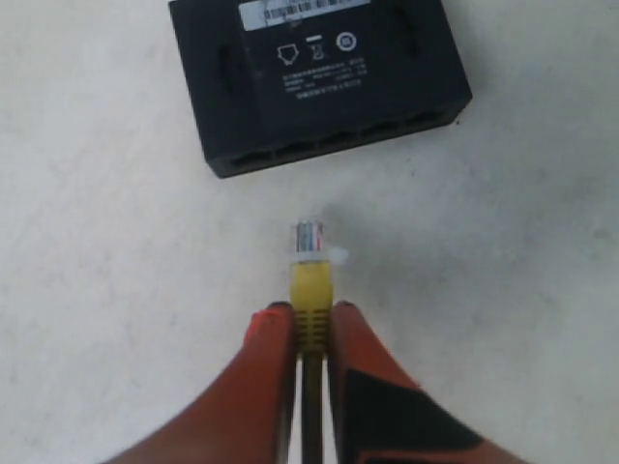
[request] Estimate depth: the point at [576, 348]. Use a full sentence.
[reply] Along the camera's viewing axis, the point at [576, 348] is 15.4 centimeters out.
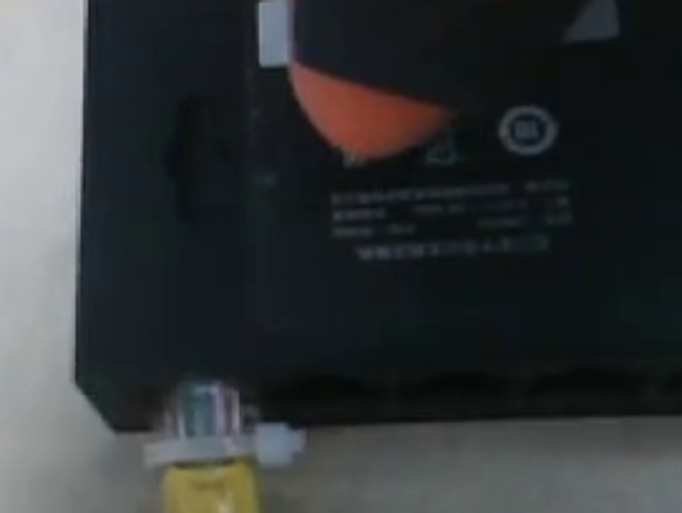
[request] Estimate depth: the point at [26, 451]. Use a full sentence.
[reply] Along the camera's viewing axis, the point at [26, 451] is 15.0 centimeters out.
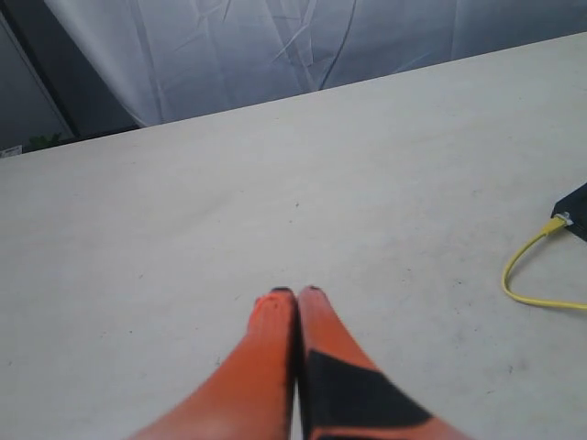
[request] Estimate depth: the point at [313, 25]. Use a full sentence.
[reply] Along the camera's viewing axis, the point at [313, 25] is 71.6 centimeters out.
